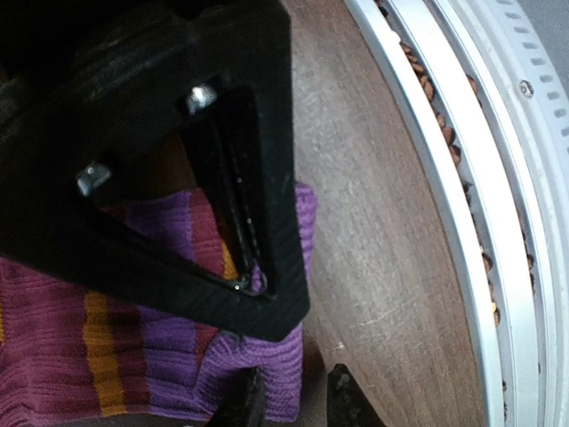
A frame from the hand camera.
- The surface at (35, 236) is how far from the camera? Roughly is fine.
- 1 in
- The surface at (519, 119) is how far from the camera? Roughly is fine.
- 5 in
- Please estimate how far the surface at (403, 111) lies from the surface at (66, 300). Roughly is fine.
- 6 in
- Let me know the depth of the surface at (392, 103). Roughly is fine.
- 4 in
